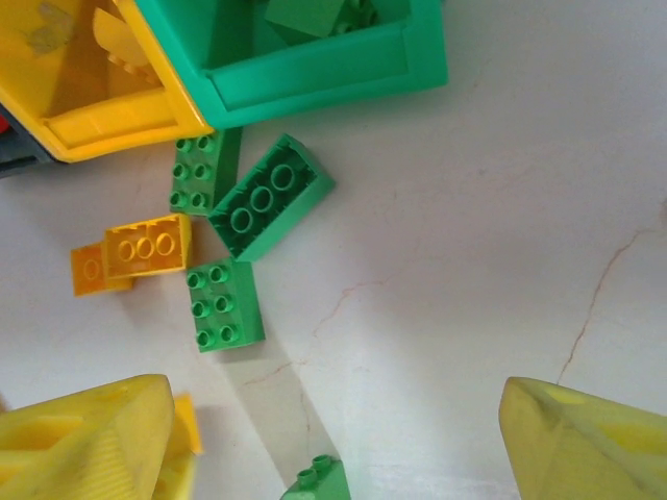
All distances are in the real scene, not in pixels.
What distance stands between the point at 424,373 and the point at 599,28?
0.168 metres

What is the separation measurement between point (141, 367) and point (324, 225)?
160 millimetres

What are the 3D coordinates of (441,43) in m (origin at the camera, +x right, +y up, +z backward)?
(0.042, 0.080, -0.157)

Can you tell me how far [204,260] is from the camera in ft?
0.825

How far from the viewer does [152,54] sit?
18.8 centimetres

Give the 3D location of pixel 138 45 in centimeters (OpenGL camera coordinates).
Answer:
(-11.0, 11.7, -23.1)

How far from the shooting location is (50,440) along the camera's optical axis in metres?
0.073

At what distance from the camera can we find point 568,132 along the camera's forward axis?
0.571 feet

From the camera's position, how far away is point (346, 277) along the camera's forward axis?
0.212 m

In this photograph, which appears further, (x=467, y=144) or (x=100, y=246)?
(x=100, y=246)

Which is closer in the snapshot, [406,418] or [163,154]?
[406,418]

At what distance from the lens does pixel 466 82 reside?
0.192 meters

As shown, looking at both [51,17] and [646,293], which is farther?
[51,17]

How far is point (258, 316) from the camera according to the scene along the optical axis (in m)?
0.231

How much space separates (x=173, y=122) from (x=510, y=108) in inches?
6.62

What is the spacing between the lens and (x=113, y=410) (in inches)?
2.86

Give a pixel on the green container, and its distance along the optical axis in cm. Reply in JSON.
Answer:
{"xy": [314, 73], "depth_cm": 18.1}

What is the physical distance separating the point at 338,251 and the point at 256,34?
13.5 cm
